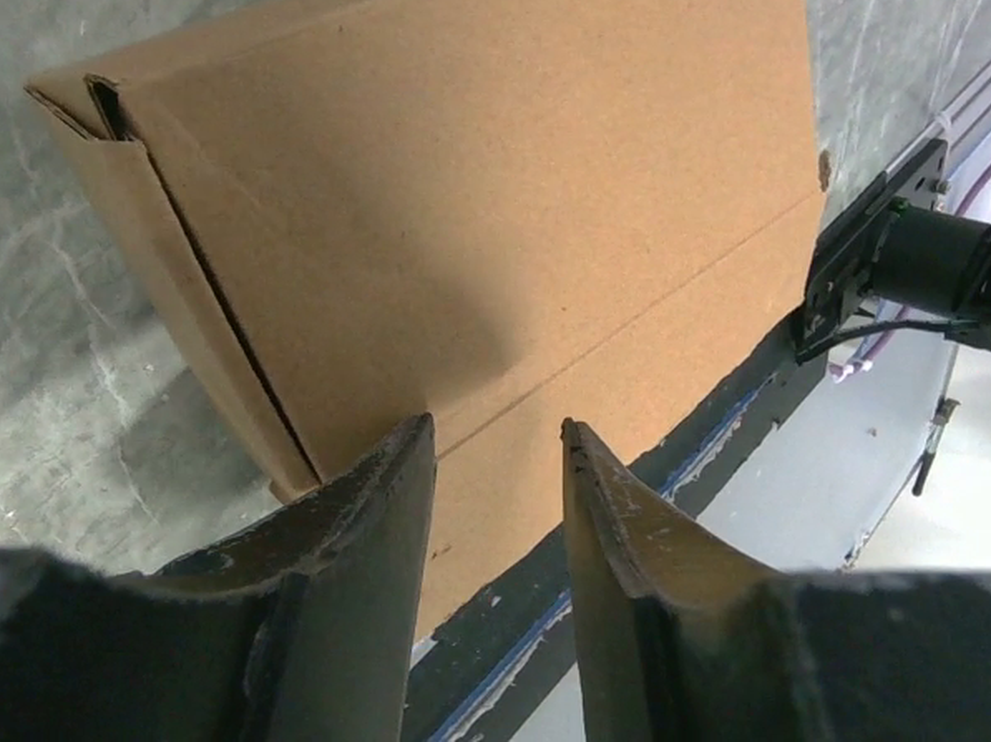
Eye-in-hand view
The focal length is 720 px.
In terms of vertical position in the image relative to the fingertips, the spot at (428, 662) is further down.
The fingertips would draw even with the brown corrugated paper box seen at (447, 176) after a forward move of 3 centimeters.
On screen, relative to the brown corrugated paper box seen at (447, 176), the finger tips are lower.
